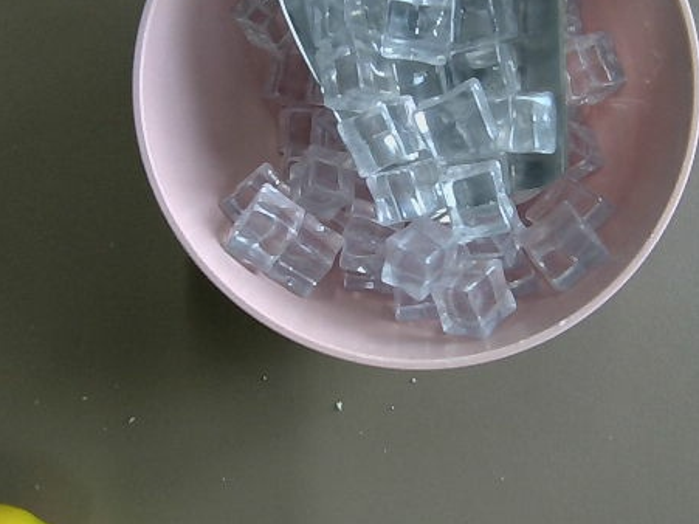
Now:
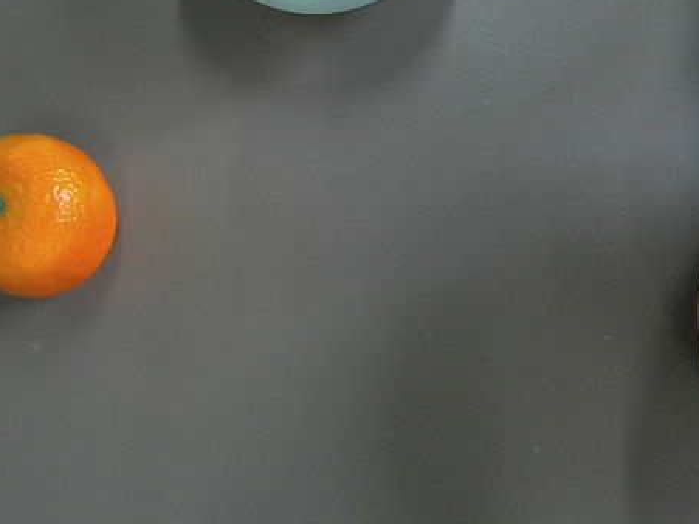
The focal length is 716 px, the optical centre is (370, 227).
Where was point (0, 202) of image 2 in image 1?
out of view
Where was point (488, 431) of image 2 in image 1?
[69, 231]
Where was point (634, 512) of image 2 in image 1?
[194, 294]
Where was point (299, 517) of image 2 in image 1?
out of view
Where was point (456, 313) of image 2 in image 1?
[40, 127]
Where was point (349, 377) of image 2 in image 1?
out of view
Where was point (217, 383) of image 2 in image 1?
out of view
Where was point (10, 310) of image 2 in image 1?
out of view
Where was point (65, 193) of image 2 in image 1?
out of view
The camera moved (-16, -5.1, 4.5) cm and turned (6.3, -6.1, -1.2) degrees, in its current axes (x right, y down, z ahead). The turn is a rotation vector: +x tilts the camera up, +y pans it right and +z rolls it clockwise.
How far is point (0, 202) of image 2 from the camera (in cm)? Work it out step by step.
In image 1: out of view, so can't triangulate
Estimated depth ~ 29.1 cm
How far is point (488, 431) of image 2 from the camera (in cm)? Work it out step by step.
In image 1: (69, 231)
Lens distortion: small
With the camera's turn undone = (69, 231) rotated by (-6.3, 6.1, 1.2) degrees = (153, 303)
Disparity in x = 153 - 488 = -335 px
Pixels from centre = 153 - 370 = -217 px
Depth = (focal length * move right - pixels from centre * move ahead) / disparity = (716 * (-16) - (-217) * 4.5) / (-335) = (-11456 - (-976.5)) / (-335) = -10479.5 / (-335) = 31.3 cm
